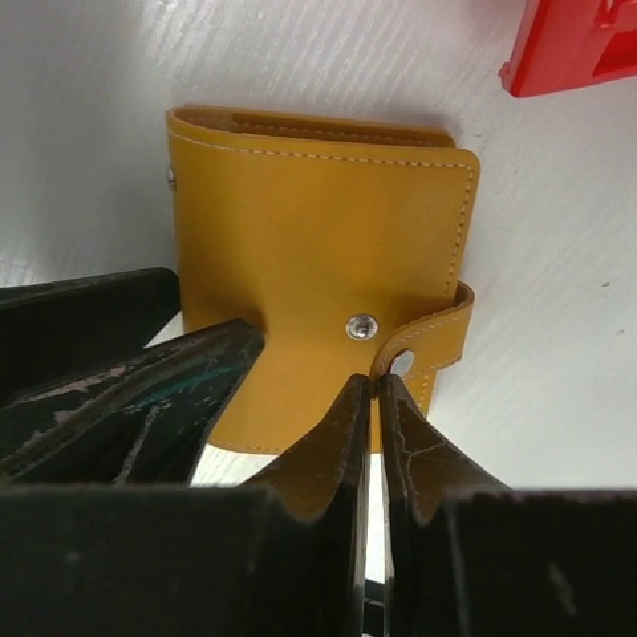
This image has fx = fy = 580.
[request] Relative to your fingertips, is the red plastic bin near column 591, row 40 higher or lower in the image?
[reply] higher
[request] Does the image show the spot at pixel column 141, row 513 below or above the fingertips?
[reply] below
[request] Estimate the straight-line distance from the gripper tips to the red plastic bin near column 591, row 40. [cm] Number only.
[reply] 9.1
